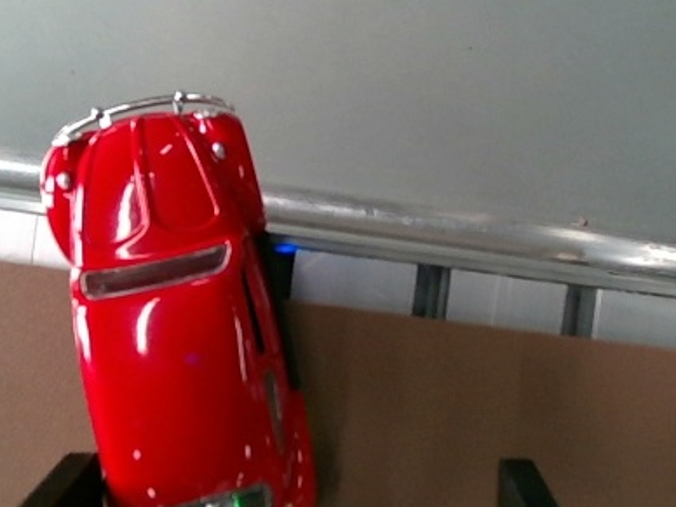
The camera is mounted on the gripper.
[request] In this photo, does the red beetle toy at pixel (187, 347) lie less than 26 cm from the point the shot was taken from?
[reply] yep
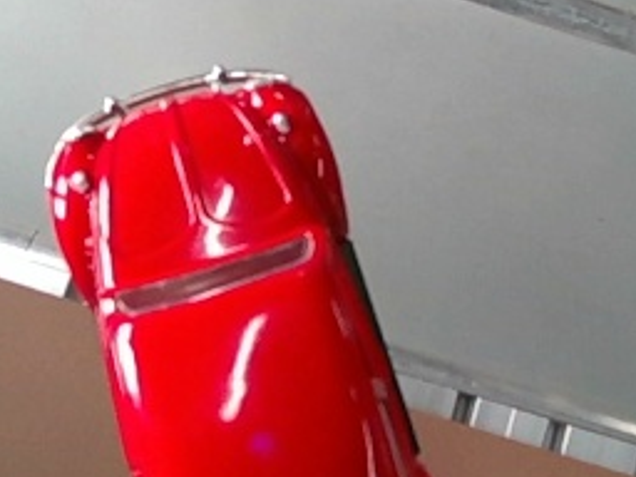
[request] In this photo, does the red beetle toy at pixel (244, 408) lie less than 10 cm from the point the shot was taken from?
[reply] nope
